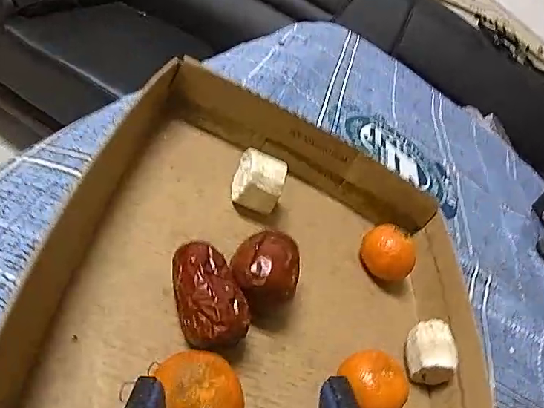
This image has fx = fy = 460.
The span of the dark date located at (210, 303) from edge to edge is 2.5 centimeters.
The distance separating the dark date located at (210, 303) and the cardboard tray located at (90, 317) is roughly 4.6 centimeters.
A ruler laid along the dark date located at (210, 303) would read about 4.2 centimeters.
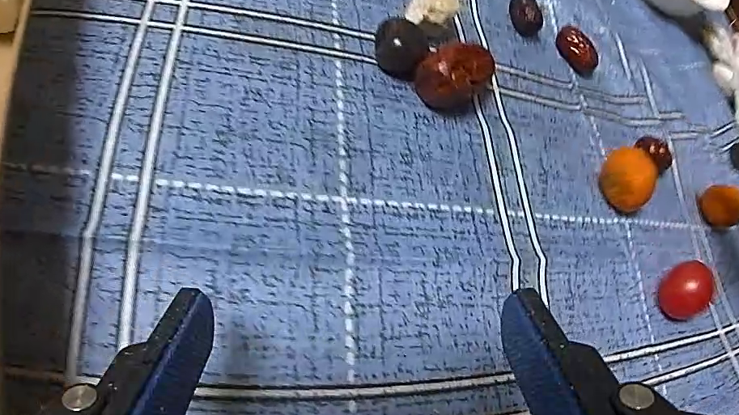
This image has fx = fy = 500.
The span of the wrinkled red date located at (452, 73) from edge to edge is 2.6 centimeters.
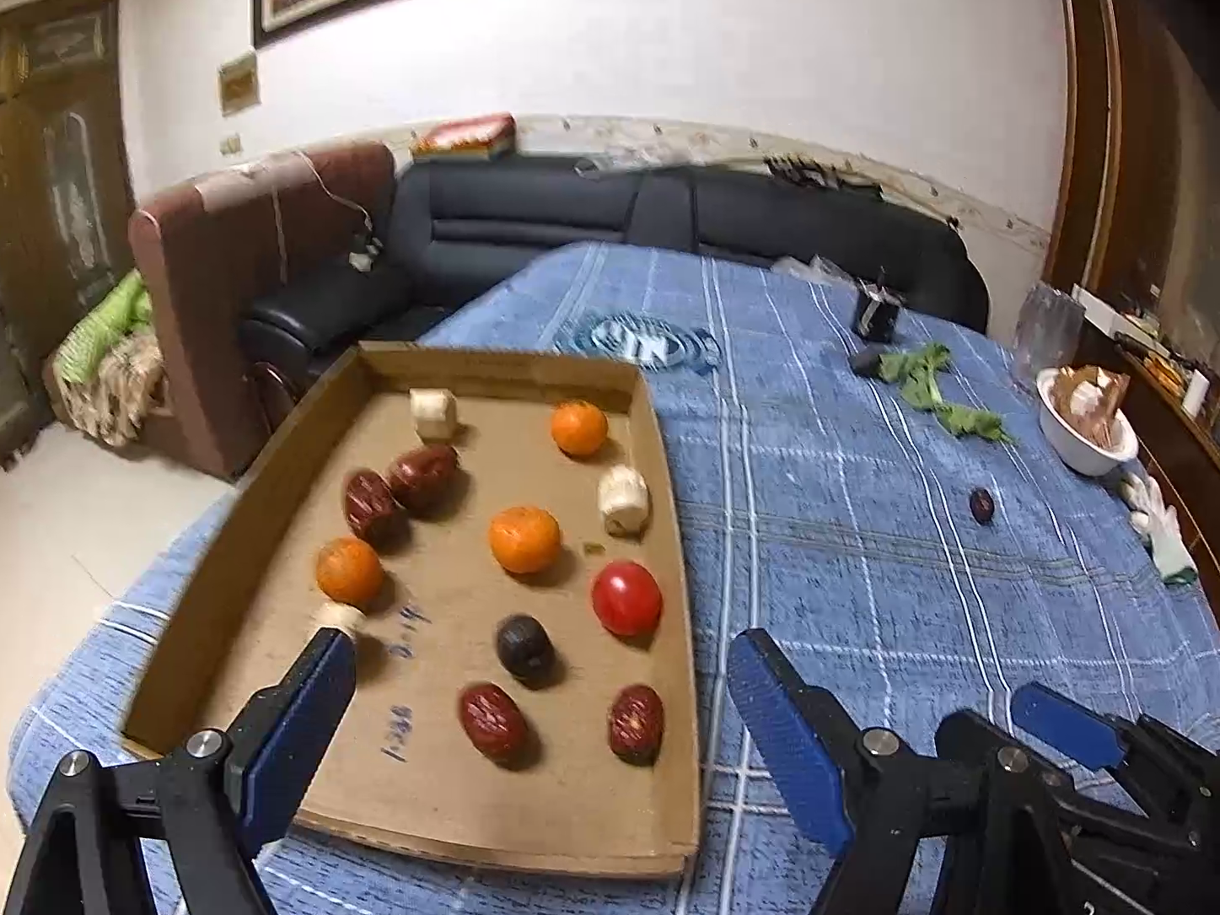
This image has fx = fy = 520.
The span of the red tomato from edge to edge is 2.9 centimeters.
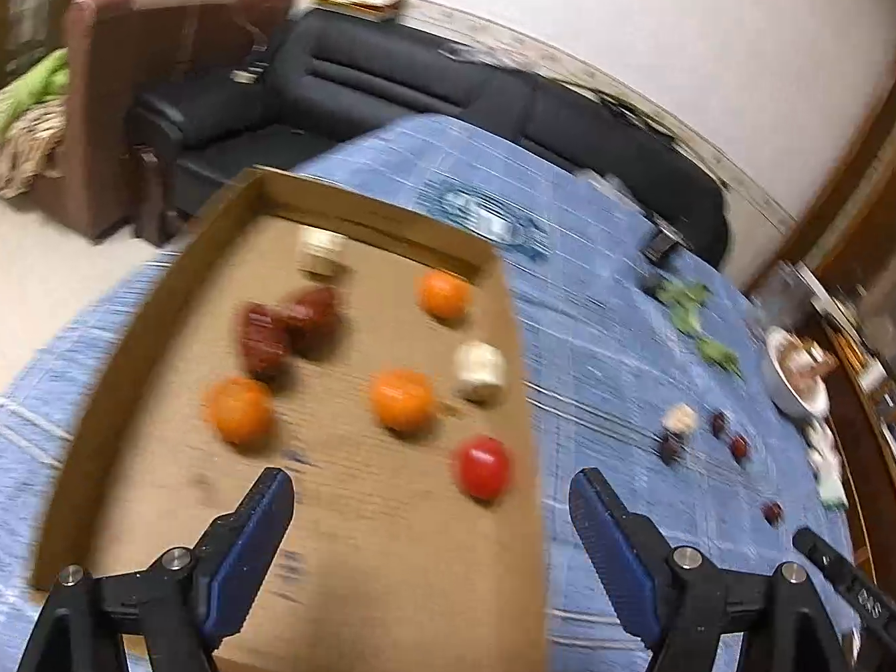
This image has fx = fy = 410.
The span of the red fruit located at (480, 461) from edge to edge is 2.8 centimeters.
